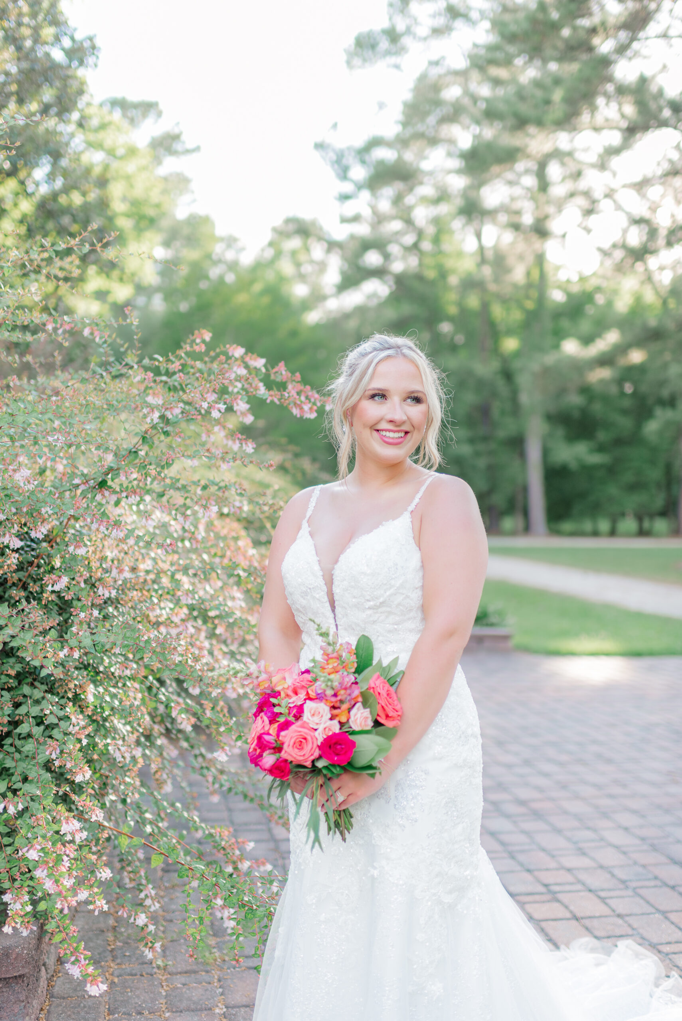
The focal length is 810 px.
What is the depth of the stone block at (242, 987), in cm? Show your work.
Endpoints: (250, 969), (251, 1011)
Actual size ≈ 17.0 cm
Size in the image = √((251 - 250)² + (1011 - 969)²) = 42 px
Distance from the camera = focal length · actual size / size in the image = 810 · 17.0 / 42 = 327.9 cm
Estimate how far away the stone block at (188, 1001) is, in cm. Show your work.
Endpoints: (165, 999), (217, 999)
Actual size ≈ 20.4 cm
Size in the image = 217 - 165 = 52 px
Distance from the camera = focal length · actual size / size in the image = 810 · 20.4 / 52 = 317.8 cm
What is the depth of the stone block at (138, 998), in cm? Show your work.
Endpoints: (107, 996), (162, 996)
Actual size ≈ 21.6 cm
Size in the image = 162 - 107 = 55 px
Distance from the camera = focal length · actual size / size in the image = 810 · 21.6 / 55 = 318.1 cm
